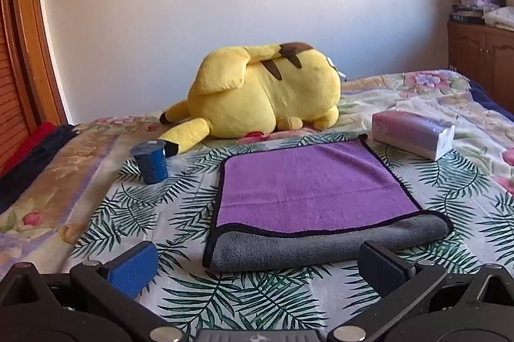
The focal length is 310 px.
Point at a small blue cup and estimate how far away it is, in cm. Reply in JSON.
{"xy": [150, 160], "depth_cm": 52.4}
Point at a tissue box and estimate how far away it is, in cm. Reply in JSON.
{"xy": [411, 133], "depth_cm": 52.1}
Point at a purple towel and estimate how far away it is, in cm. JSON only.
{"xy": [311, 185], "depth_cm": 47.2}
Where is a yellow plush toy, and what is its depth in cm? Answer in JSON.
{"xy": [265, 96], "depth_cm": 72.1}
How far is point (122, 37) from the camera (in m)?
1.53
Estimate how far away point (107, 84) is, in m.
1.66
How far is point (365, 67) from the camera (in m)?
1.70
